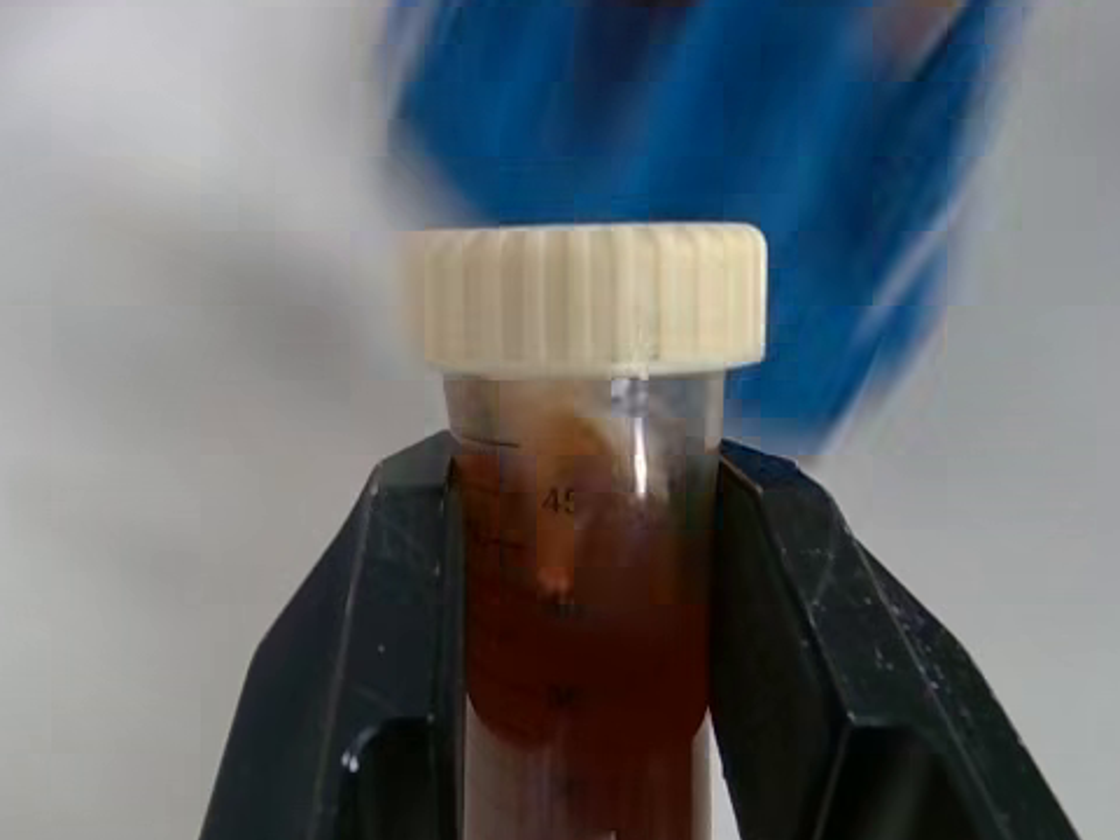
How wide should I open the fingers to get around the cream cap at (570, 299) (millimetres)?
12 millimetres, roughly.

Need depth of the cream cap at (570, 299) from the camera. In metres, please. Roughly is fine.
About 0.08 metres from the camera.

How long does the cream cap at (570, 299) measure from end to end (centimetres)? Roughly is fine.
I'd guess 3 centimetres.

